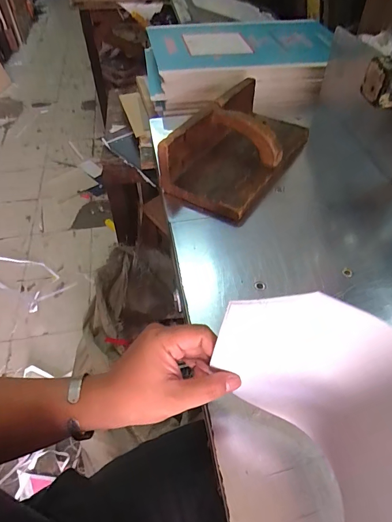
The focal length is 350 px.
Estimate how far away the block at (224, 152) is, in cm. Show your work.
Edges: (254, 83), (160, 186)
Physical size ≈ 26.4 cm
Size in pixels = √((254 − 160)² + (186 − 83)²) = 139 px
Distance = focal length × physical size / size in pixels = 350 × 26.4 / 139 = 66.5 cm
